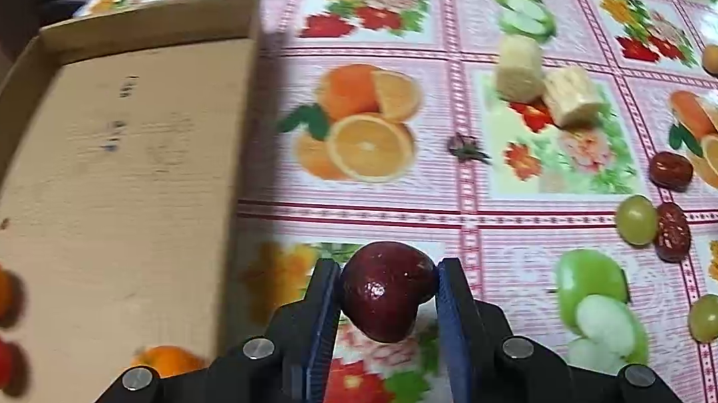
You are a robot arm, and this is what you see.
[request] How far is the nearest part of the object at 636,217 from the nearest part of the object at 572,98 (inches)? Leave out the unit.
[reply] 2
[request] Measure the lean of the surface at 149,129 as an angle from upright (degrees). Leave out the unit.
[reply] 87
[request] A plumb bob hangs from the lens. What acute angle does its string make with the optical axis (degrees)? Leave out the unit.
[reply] 30
